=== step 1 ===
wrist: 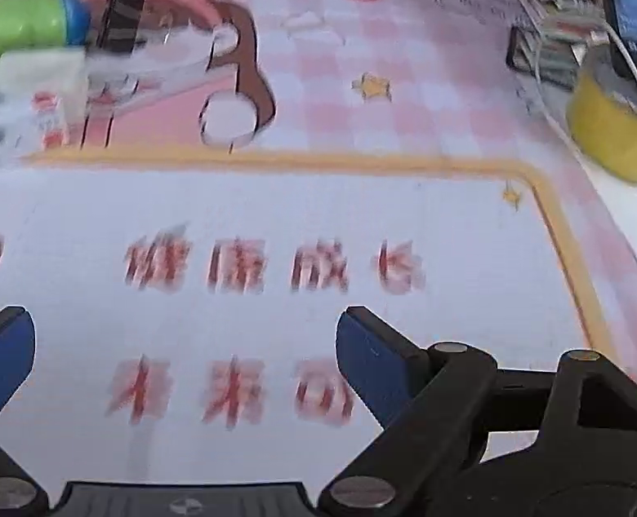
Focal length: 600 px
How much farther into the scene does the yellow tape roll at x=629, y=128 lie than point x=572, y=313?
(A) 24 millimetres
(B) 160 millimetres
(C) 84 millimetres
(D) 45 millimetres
(D) 45 millimetres
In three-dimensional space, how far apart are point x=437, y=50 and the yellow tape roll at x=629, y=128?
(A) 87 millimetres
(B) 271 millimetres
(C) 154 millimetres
(C) 154 millimetres
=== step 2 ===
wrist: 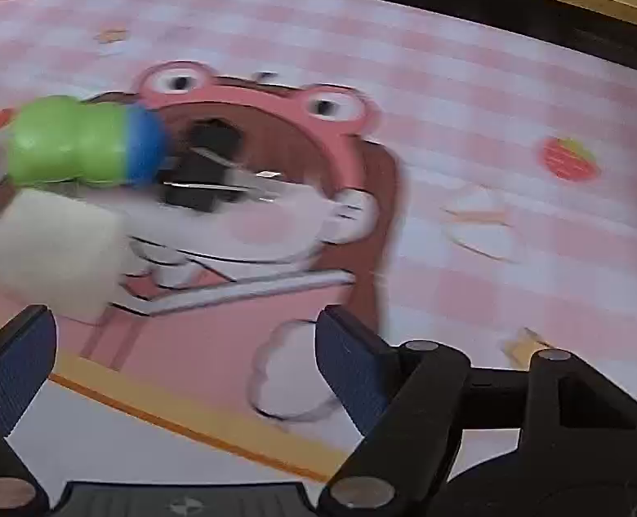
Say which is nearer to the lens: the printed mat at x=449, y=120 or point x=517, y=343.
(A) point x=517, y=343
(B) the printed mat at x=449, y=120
(A) point x=517, y=343
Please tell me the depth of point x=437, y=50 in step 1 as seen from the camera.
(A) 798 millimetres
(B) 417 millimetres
(B) 417 millimetres
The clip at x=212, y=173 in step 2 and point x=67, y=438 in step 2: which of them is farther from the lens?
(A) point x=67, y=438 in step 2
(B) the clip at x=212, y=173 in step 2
(B) the clip at x=212, y=173 in step 2
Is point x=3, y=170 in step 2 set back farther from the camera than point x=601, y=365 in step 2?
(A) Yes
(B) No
(A) Yes
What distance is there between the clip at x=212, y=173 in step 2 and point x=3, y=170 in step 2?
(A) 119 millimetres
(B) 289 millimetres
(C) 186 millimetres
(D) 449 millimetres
(A) 119 millimetres
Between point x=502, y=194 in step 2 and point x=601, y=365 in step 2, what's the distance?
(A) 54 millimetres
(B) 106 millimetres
(B) 106 millimetres
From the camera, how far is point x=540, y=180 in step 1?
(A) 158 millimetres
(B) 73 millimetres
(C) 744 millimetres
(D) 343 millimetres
(D) 343 millimetres
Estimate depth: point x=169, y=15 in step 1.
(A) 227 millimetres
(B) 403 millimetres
(B) 403 millimetres
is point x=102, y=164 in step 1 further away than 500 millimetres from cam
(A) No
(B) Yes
(A) No
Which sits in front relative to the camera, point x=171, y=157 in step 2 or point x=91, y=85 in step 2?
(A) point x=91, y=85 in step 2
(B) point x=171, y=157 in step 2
(B) point x=171, y=157 in step 2
